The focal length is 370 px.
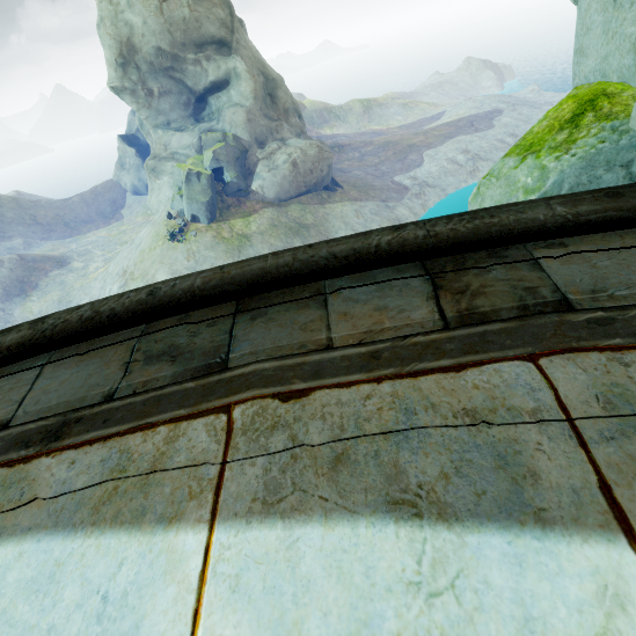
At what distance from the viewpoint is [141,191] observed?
174 ft

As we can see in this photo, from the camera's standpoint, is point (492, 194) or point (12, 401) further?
point (492, 194)

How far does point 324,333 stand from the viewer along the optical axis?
4.85ft

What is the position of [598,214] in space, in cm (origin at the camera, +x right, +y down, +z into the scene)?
(118, -43, 154)

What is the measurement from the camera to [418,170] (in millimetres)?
41426

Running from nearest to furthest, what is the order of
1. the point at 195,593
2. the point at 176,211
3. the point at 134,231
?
the point at 195,593
the point at 176,211
the point at 134,231

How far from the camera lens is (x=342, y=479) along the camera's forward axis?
981mm

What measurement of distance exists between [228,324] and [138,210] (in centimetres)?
5980

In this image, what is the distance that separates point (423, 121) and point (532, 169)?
2543 inches

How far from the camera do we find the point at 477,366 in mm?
1164

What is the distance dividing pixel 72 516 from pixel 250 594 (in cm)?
63

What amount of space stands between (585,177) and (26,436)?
4213mm

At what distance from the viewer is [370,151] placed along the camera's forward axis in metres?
47.8

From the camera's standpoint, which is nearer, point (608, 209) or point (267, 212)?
point (608, 209)

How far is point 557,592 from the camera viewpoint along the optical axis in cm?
70

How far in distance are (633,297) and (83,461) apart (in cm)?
191

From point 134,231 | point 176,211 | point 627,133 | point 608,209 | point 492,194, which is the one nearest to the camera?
point 608,209

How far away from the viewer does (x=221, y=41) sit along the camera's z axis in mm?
33967

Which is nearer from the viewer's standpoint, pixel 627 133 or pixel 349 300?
pixel 349 300

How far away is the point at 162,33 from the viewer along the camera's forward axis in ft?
106

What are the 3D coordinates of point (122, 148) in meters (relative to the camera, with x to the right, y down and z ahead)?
(-27.43, -23.81, 51.68)

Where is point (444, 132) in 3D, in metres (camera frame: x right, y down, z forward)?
(16.38, -24.03, 47.33)

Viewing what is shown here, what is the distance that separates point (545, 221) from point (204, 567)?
69.0 inches
